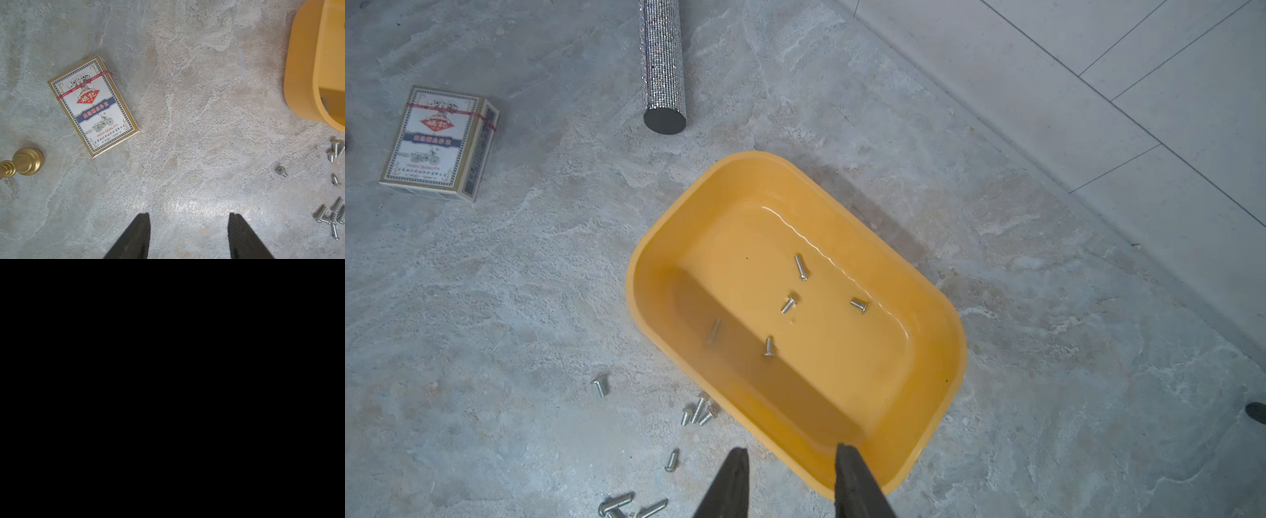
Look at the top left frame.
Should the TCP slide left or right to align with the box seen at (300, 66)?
right
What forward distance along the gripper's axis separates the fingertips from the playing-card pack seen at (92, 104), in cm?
10.7 cm
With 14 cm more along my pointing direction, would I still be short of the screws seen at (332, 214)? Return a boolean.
false
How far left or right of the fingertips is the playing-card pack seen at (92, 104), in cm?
left 10.4 cm
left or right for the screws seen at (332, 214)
right
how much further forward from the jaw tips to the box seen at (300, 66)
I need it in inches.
4.9 in
